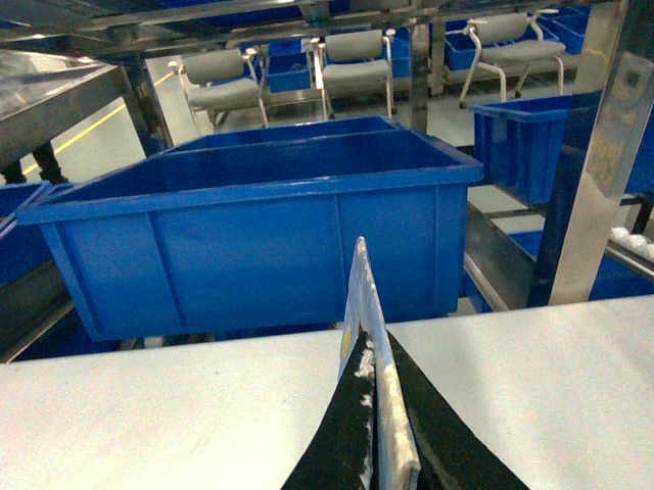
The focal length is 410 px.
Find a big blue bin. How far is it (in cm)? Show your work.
Location: (223, 239)
Opposite edges: (55, 256), (464, 219)
Apparent size = sqrt((464 - 55)^2 + (256 - 219)^2) = 411 px
Physical size ≈ 43.4 cm
Distance from the camera = focal length * physical size / apparent size = 410 * 43.4 / 411 = 43.3 cm
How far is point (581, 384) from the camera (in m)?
0.317
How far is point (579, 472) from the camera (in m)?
0.266
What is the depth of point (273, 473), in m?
0.285
